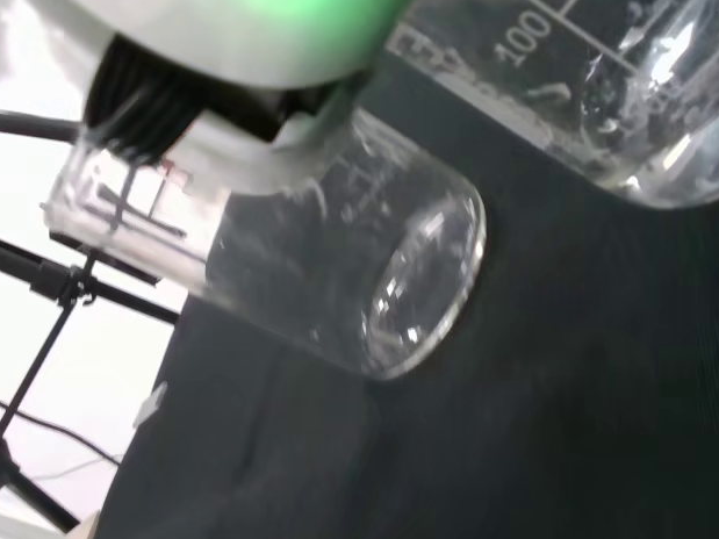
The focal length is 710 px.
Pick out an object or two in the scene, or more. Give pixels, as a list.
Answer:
- clear glass beaker (339, 280)

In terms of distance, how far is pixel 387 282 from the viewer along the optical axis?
0.618 ft

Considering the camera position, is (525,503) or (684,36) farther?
(525,503)

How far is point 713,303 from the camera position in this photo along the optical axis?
4.48 inches

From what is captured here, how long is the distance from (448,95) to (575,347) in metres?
0.144

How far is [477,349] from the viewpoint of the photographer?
16.5cm

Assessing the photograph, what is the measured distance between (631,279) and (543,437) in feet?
0.111

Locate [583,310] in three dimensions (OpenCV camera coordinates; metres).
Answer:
(0.044, 0.008, 0.140)

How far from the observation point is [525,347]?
0.150 meters

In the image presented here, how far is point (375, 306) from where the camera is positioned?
7.40 inches

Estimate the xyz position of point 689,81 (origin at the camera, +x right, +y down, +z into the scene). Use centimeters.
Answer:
(5.1, -2.9, 11.1)

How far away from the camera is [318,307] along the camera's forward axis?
18.6cm

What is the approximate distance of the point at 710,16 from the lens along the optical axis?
10.9cm

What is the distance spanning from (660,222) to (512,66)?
0.146 ft

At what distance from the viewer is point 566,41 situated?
10.9 centimetres

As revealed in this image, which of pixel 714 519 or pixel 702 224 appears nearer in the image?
pixel 714 519

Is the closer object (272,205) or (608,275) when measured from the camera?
(608,275)

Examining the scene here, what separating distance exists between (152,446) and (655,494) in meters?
0.333
